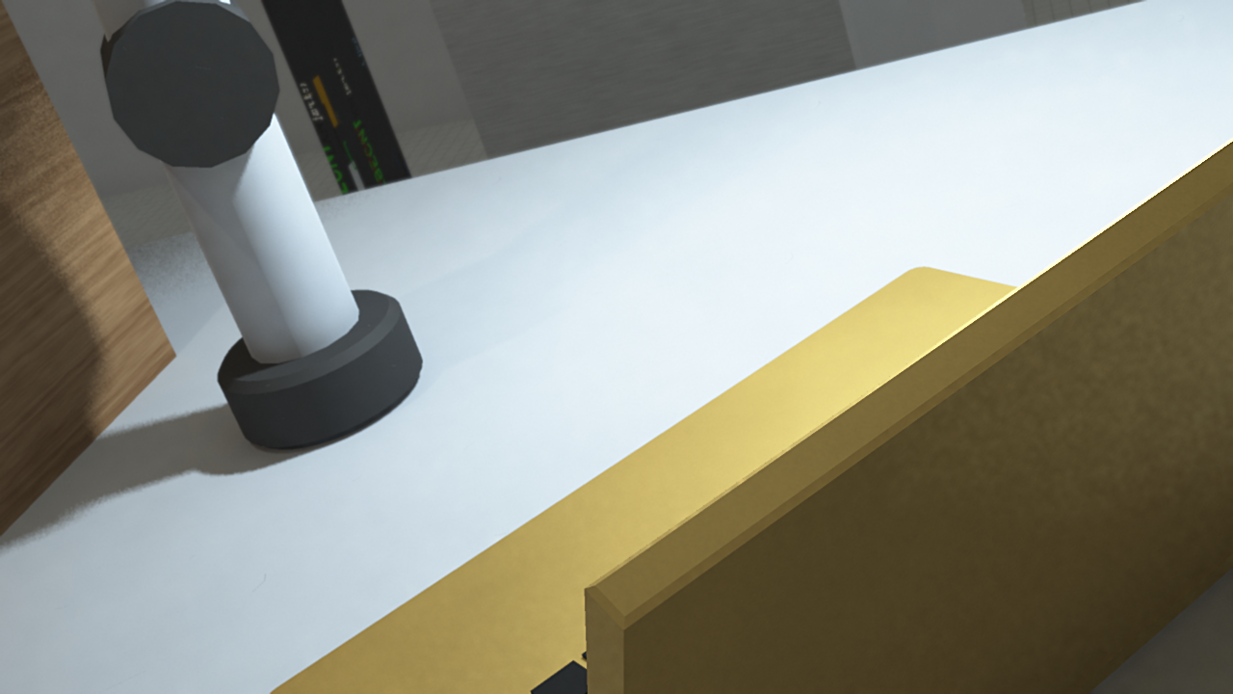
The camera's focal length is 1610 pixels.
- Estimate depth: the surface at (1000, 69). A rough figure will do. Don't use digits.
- Thirty-two inches
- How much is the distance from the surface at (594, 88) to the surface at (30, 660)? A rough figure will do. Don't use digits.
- Fifty-nine inches
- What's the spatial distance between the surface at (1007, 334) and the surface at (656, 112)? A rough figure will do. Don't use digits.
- Seventy-two inches
